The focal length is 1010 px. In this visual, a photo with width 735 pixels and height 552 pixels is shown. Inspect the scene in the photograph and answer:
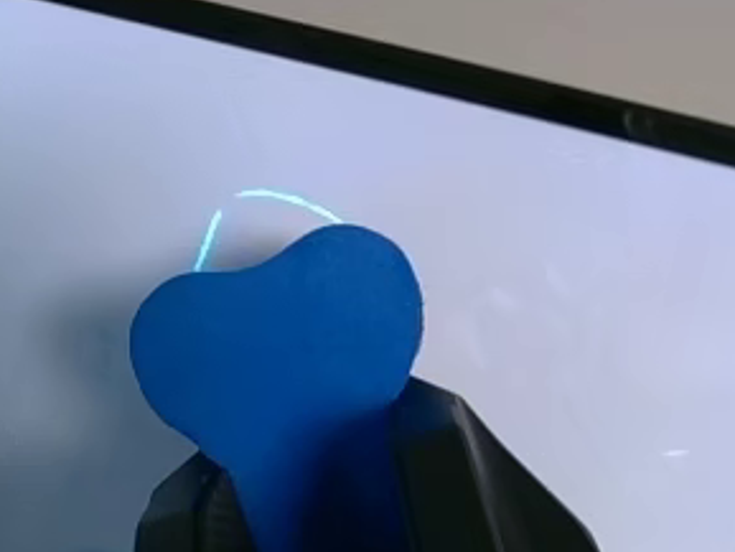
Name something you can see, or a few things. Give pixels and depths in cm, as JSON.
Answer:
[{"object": "eraser", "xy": [281, 395], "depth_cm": 11.8}]

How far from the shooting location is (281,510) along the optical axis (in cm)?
11.8

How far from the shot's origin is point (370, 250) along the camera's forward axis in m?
0.119

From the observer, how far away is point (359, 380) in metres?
0.118

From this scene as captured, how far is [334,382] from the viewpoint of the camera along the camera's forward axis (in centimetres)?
11.8

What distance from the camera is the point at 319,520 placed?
4.64 inches

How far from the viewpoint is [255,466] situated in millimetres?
118

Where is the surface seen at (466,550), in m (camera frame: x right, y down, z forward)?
(0.009, 0.025, 0.091)

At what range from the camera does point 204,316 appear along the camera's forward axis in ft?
0.387

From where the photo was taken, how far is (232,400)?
118mm

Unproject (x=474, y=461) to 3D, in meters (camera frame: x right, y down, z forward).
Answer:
(0.011, 0.019, 0.102)
